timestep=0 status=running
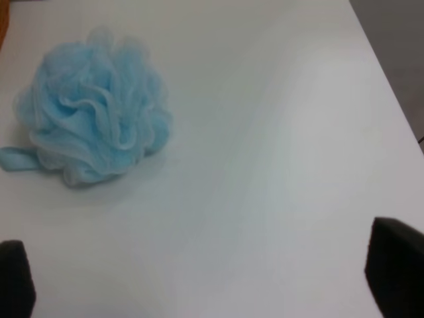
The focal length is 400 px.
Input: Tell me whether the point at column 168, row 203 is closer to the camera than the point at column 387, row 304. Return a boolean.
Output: False
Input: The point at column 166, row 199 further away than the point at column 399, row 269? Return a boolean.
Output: True
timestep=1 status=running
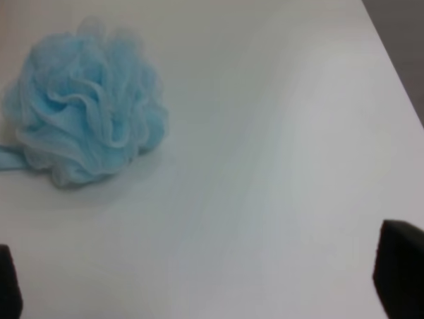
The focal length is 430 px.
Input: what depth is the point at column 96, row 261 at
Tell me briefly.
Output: Looks like 0.265 metres.
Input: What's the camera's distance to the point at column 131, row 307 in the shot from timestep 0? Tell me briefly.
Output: Close to 0.244 metres.
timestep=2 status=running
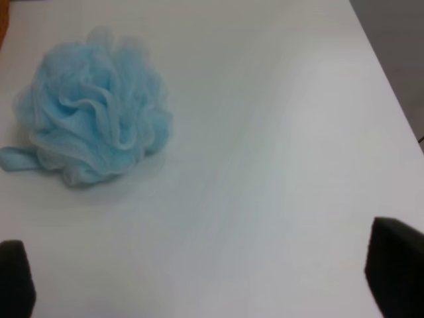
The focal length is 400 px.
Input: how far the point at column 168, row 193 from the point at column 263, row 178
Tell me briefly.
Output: Best guess: 0.076 metres.
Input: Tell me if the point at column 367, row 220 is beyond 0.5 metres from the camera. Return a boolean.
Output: False
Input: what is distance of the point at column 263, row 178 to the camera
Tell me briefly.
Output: Maybe 0.316 metres.
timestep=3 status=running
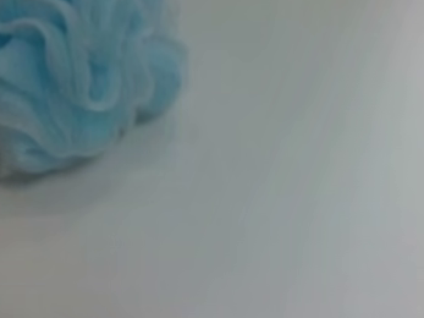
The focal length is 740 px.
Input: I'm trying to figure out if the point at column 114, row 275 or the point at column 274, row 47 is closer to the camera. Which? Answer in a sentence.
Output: I'd say the point at column 114, row 275.
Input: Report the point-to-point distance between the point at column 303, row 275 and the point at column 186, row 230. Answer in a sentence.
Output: My estimate is 0.054 metres.
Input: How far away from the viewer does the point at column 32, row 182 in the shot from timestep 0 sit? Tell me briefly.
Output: Maybe 0.300 metres.
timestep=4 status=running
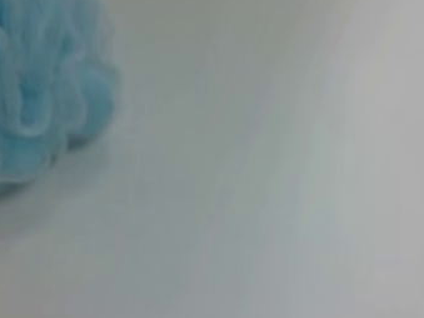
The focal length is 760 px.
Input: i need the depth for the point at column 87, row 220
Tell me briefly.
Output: Somewhere near 0.304 metres.
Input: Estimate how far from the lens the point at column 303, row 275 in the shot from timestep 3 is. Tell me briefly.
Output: Somewhere near 0.316 metres.
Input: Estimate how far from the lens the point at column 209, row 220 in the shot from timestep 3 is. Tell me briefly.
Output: 0.324 metres or so.
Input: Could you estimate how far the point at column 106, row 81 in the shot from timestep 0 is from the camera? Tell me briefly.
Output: 0.254 metres from the camera.
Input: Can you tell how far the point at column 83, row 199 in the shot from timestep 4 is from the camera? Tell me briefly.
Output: 0.309 metres, roughly.
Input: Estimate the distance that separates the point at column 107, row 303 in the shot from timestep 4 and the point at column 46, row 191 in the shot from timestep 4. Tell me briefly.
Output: Approximately 0.055 metres.
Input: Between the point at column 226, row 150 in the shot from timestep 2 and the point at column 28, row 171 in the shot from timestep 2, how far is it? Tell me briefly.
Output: Best guess: 0.151 metres.
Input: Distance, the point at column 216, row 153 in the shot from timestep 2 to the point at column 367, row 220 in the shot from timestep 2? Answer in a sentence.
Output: I'd say 0.125 metres.
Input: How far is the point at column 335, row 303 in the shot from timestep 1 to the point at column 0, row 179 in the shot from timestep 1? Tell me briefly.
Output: Somewhere around 0.231 metres.
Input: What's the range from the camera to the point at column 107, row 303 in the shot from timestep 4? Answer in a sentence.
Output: Its depth is about 0.286 metres.
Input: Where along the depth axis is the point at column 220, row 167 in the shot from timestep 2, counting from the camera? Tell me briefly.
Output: Roughly 0.318 metres from the viewpoint.
